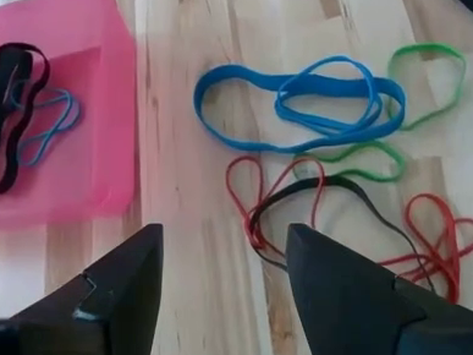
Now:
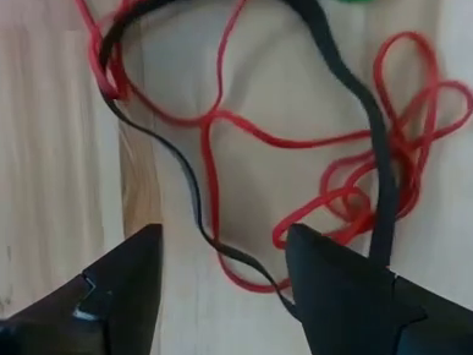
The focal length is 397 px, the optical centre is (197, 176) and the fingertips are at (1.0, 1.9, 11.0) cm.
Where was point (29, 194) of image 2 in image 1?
[215, 306]
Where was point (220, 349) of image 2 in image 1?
out of view
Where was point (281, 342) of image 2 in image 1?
out of view
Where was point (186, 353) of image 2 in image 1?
out of view
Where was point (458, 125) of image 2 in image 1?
out of view
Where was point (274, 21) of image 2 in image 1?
[341, 198]
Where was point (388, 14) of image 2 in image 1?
[410, 186]
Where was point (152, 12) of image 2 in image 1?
[274, 204]
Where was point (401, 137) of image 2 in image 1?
[438, 258]
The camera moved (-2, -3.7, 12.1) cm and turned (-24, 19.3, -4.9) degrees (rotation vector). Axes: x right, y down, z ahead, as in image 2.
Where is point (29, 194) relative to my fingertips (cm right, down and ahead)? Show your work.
Match in image 1: (215, 306)
Lens distortion: small
Corrected for the turn = (215, 306) rotated by (24, -19.3, 4.9) degrees = (74, 131)
Disparity in y = 131 - 194 = -63 px
Pixels from centre = 131 - 176 = -45 px
Depth = (focal length * move down - pixels from centre * move ahead) / disparity = (397 * (-3.7) - (-45) * 12.1) / (-63) = (-1468.9 - (-544.5)) / (-63) = -924.4 / (-63) = 14.7 cm
Right of the camera = (x - centre x) * depth / focal length = (29 - 197) * 14.7 / 397 = -6.2 cm
Down from the camera = (y - centre y) * depth / focal length = (194 - 176) * 14.7 / 397 = 0.7 cm
From the fingertips = (right, down, depth) - fingertips = (-6.2, 0.7, 14.7) - (1.0, 1.9, 11.0) = (-7.2, -1.2, 3.7) cm
If I closed now, would that point be between the fingertips? no
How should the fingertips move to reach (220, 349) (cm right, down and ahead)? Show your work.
Match in image 1: out of view, so can't triangulate
Depth by eye ~ 15.8 cm
Right of the camera = (x - centre x) * depth / focal length = (220 - 197) * 15.8 / 397 = 0.9 cm
Down from the camera = (y - centre y) * depth / focal length = (349 - 176) * 15.8 / 397 = 6.9 cm
From the fingertips = (right, down, depth) - fingertips = (0.9, 6.9, 15.8) - (1.0, 1.9, 11.0) = (-0.1, 5.0, 4.8) cm
If I closed now, would that point be between the fingertips? no
